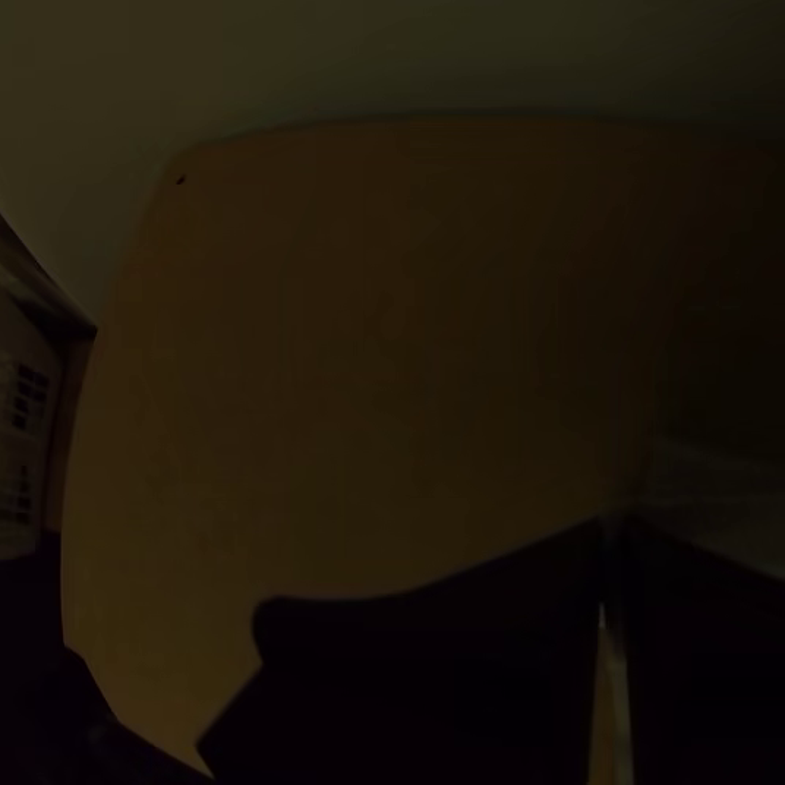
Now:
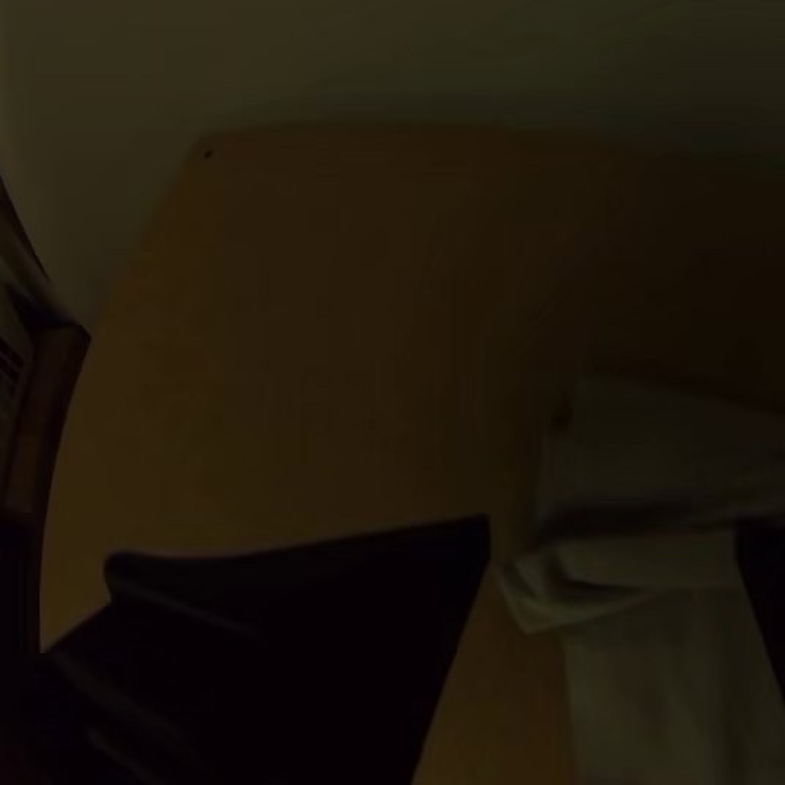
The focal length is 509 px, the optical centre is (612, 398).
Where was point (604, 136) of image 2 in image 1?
[683, 126]
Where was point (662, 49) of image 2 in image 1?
[760, 13]
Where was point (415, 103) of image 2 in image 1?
[429, 92]
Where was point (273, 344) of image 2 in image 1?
[259, 465]
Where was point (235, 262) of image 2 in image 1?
[209, 341]
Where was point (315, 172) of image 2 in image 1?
[302, 201]
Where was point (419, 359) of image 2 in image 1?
[441, 495]
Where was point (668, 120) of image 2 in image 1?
[766, 105]
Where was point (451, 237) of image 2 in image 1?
[478, 300]
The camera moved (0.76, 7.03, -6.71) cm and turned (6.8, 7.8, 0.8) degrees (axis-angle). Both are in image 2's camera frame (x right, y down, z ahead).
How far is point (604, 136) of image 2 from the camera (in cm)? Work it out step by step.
Same point in image 1: (683, 126)
Lens distortion: too large to triangulate
Depth ≈ 32.8 cm
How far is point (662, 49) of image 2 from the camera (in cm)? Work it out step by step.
Same point in image 1: (760, 13)
Lens distortion: too large to triangulate
Depth ≈ 27.2 cm
